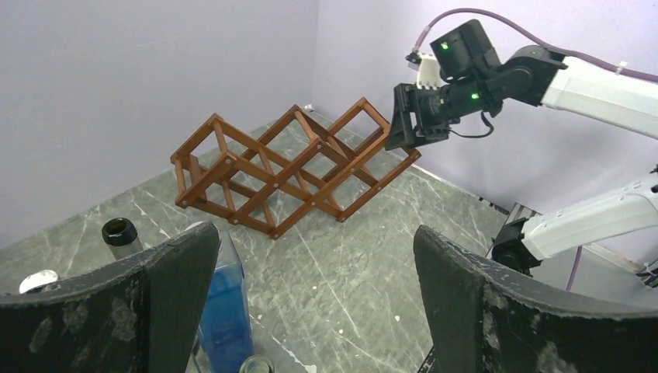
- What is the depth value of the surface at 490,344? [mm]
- Depth: 79 mm.
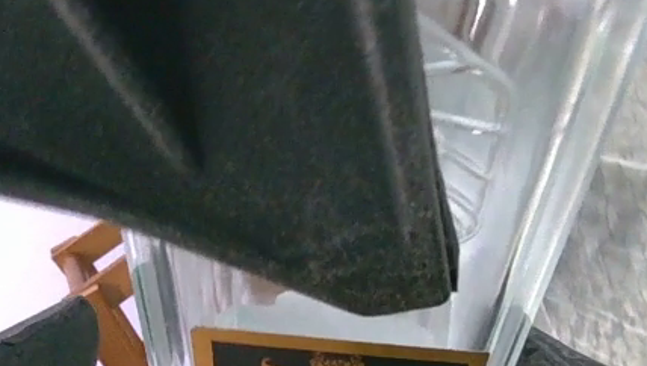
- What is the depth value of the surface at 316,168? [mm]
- Depth: 69 mm.
